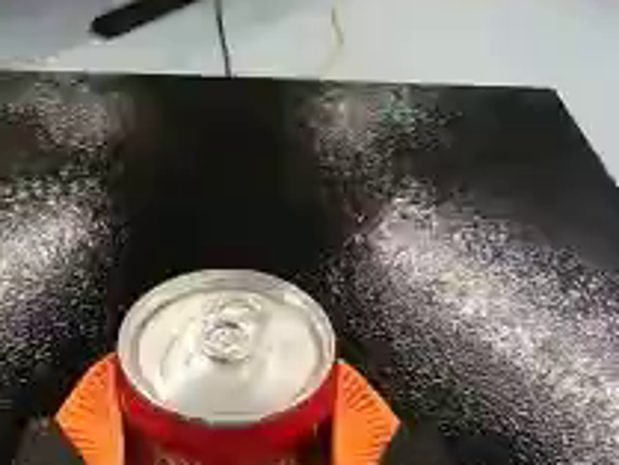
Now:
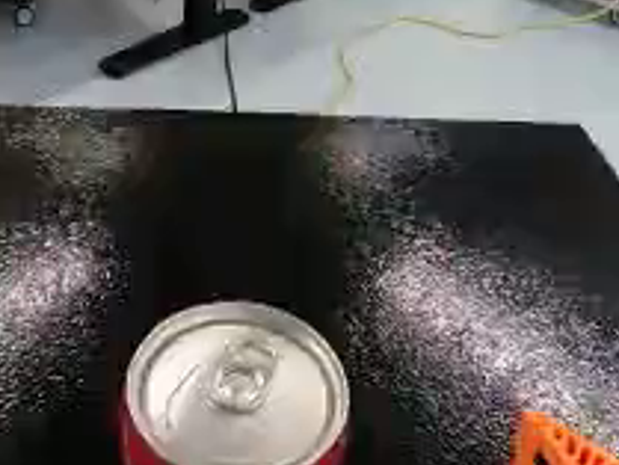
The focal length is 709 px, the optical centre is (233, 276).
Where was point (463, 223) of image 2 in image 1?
[438, 182]
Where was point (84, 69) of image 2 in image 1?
[77, 29]
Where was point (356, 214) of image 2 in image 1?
[338, 175]
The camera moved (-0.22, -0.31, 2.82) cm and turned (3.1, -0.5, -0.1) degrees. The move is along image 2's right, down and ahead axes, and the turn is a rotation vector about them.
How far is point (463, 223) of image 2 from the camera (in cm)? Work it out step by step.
Same point in image 1: (438, 182)
Lens distortion: small
With the camera's turn undone = (438, 182) rotated by (-3.1, 0.5, 0.1) degrees = (444, 221)
Disparity in x = 444 − 463 = -19 px
Pixels from centre = 444 − 233 = 211 px
Depth = (focal length × move right − pixels from centre × move ahead) / disparity = (709 × (-0.22) − 211 × 2.82) / (-19) = (-155.98 − 595.02) / (-19) = -751 / (-19) = 39.5 cm
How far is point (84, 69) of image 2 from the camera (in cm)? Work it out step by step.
Same point in image 1: (77, 29)
Lens distortion: small
With the camera's turn undone = (77, 29) rotated by (-3.1, 0.5, 0.1) degrees = (86, 71)
Disparity in x = 86 − 84 = 2 px, too small to triangulate
Depth ≈ 203.4 cm
